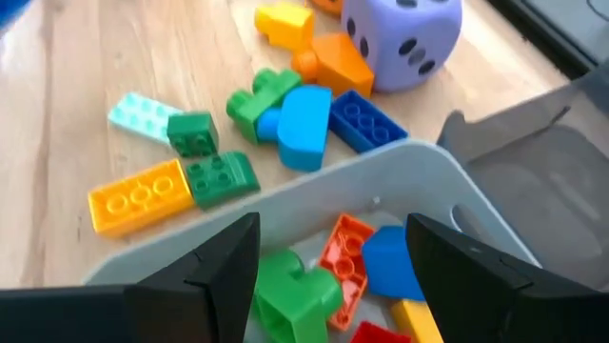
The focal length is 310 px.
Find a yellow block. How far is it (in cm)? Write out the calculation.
Pixel: (284, 18)
Edge pixels: (256, 26), (312, 26)
Apparent size = 312 - 256 = 56 px
Real size ~ 5.9 cm
Distance from the camera = focal length * real size / apparent size = 310 * 5.9 / 56 = 32.7 cm
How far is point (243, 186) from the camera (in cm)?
22.6
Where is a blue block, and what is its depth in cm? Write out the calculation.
Pixel: (363, 127)
Edge pixels: (349, 145), (378, 109)
Apparent size = sqrt((378 - 349)**2 + (145 - 109)**2) = 46 px
Real size ~ 3.7 cm
Distance from the camera = focal length * real size / apparent size = 310 * 3.7 / 46 = 24.9 cm
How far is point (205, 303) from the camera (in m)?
0.06
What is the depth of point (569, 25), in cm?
32.4
